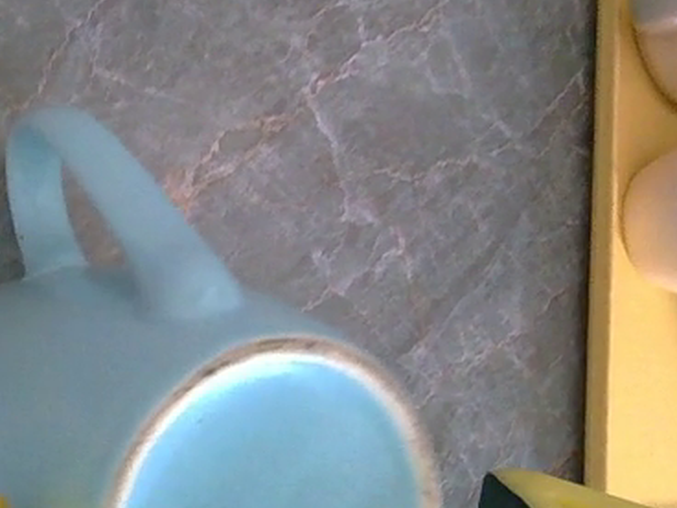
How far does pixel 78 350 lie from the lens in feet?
0.356

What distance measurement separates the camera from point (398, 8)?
0.260m

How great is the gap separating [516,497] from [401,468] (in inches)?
1.17

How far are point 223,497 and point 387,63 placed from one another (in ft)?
0.624

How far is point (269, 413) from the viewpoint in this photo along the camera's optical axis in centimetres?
9.9

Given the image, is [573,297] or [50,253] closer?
[50,253]

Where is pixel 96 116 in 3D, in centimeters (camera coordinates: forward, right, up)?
(19.1, -6.6, 3.8)

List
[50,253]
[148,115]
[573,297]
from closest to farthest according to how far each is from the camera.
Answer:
1. [50,253]
2. [148,115]
3. [573,297]

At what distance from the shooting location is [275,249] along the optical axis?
0.733ft

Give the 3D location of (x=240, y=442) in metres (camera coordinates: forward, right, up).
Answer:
(0.097, -0.013, -0.025)

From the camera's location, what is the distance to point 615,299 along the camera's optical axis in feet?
1.038

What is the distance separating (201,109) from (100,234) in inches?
1.93

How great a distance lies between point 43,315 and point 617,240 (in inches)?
10.06

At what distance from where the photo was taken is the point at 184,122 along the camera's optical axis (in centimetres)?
20.7

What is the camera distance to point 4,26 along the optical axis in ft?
0.582

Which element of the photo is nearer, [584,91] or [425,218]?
[425,218]

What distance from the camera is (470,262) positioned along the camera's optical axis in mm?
273

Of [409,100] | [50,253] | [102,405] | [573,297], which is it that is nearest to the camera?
[102,405]

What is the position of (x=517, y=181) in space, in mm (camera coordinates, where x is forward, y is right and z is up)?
(291, 68, 28)

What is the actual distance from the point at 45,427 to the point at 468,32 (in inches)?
9.02

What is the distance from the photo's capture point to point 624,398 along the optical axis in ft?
1.036

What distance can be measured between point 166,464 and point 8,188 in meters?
0.110

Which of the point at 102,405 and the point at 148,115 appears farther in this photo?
the point at 148,115
